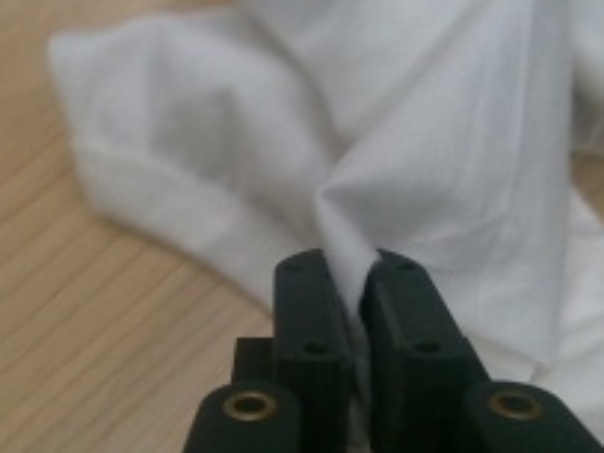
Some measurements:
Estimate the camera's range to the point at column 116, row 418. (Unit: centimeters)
13.8 centimeters.
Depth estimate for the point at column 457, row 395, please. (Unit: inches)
3.0 inches.
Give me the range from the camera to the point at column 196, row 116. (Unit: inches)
6.9 inches.
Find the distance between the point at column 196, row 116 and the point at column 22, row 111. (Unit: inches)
2.2 inches.
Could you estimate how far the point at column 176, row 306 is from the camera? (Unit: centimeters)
15.3 centimeters.
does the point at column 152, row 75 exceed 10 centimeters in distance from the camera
Yes.
